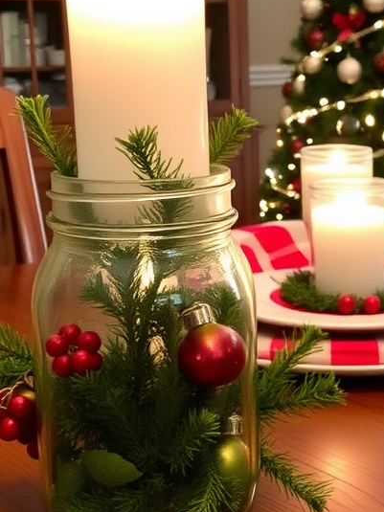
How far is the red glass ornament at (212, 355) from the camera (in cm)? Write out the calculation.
Endpoints: (177, 355), (246, 355)
True span ≈ 3.2 cm
Span in the image = 246 - 177 = 69 px
Focal length ≈ 1030 px
Depth = focal length × true span / span in the image = 1030 × 3.2 / 69 = 47.8 cm
